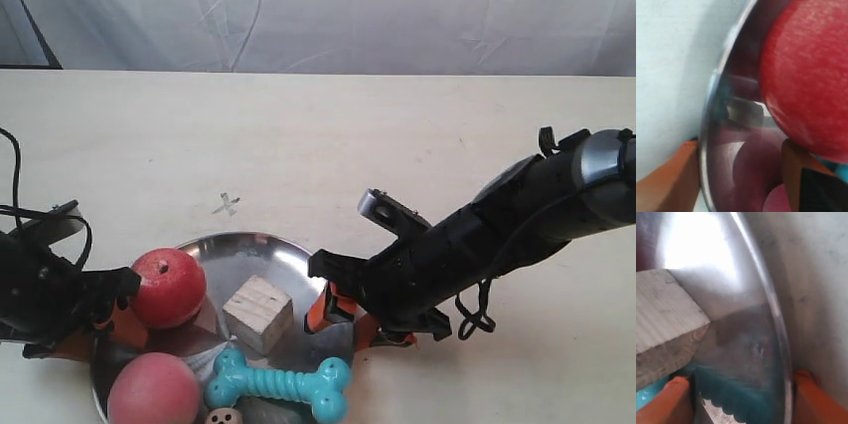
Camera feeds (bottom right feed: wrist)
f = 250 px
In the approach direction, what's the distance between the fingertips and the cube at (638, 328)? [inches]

0.8 in

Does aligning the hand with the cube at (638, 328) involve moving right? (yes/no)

No

